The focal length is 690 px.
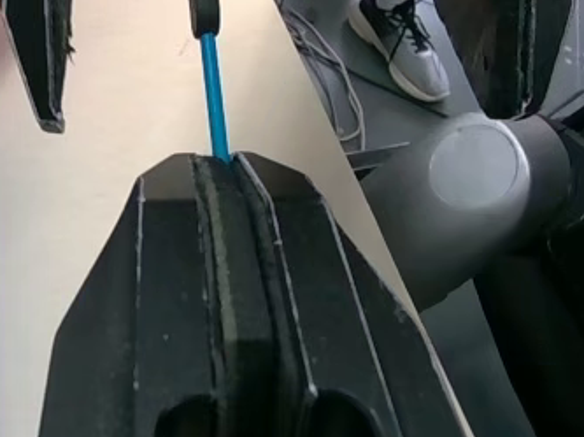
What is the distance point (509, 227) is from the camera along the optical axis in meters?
0.477

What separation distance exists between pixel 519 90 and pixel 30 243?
226 mm

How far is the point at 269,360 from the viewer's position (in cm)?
6.2

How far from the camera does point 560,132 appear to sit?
515 millimetres

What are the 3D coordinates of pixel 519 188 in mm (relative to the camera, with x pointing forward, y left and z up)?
(466, -144, 20)

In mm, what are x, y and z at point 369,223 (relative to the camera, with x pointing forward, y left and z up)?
(344, -36, -2)

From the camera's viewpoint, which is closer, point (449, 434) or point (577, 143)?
point (449, 434)

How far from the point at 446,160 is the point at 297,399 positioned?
442mm

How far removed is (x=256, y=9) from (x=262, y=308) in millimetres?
367

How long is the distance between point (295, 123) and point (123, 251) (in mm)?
301

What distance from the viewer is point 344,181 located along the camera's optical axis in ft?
1.161

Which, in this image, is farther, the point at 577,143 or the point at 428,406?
the point at 577,143

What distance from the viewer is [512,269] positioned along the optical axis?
50.5 cm

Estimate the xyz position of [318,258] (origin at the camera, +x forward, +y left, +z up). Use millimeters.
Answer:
(69, -2, -4)

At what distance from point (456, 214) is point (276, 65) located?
17.7 cm

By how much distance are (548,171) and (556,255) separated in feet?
0.181

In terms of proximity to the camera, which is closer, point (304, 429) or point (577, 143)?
point (304, 429)

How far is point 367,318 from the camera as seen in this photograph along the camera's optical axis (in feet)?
0.216

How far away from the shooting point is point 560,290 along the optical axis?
0.479m

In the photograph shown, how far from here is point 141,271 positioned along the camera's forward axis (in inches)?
2.57

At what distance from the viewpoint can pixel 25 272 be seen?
0.270m
